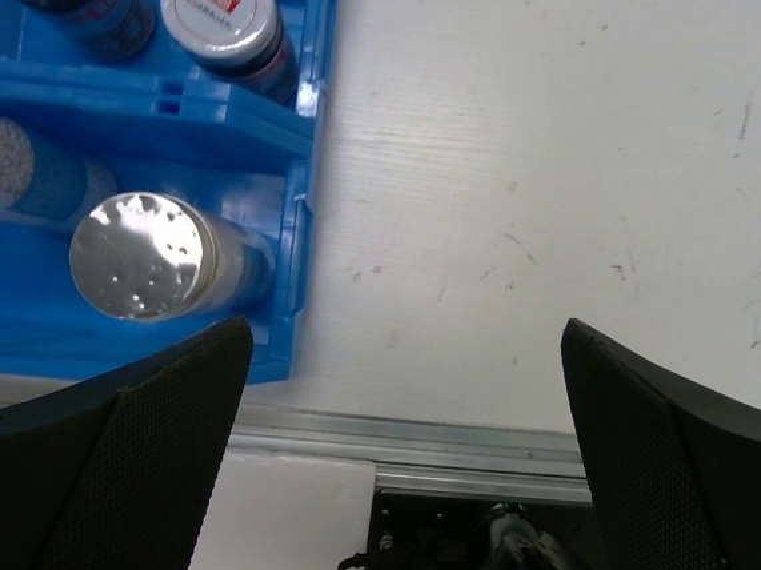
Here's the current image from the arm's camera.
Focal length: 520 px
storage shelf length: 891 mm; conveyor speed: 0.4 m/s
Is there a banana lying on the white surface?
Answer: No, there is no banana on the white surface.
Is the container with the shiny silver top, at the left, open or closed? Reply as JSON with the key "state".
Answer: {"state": "closed"}
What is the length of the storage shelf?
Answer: The storage shelf is 891 mm long.
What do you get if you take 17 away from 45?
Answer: Taking 17 away from 45 leaves 28.
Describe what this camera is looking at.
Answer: The view looks down on a scuffed white surface with blue plastic bins holding jars or containers at the left. A metal edge runs along the lower part of the view, with a white panel and a dark area beyond it. Two dark gripper fingers reach in from the bottom corners.
is the metal rail located at (x=440, y=434) more right than the gripper fingers
Answer: Yes.
Work out how far the metal rail located at (x=440, y=434) is from the camera's viewpoint. (in centimetres) A rough figure will do.
Answer: 39
how far to the grey lid located at (x=217, y=3) from the fingertips
(in centimetres) A rough figure will do.
Answer: 24
